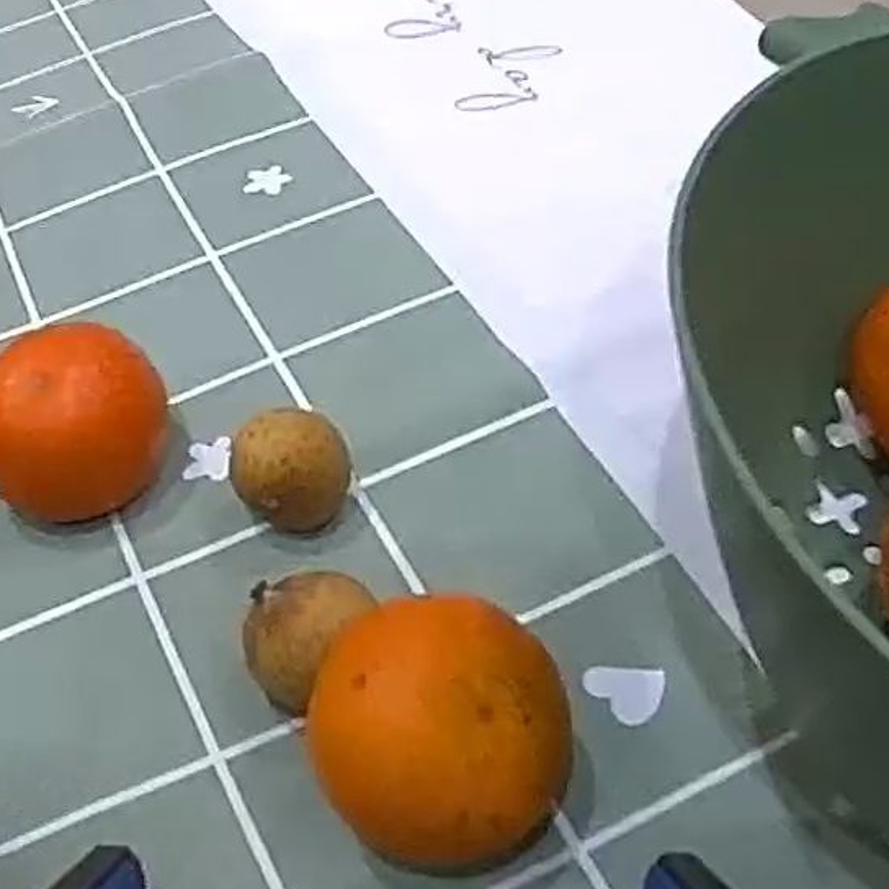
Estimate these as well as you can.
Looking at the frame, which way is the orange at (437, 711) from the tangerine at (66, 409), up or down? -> down
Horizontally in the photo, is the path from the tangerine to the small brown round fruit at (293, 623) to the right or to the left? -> right
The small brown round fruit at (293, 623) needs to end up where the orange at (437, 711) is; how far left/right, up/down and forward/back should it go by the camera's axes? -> 0.9 inches right, 0.5 inches down and 1.1 inches back
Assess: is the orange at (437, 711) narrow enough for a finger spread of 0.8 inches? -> no
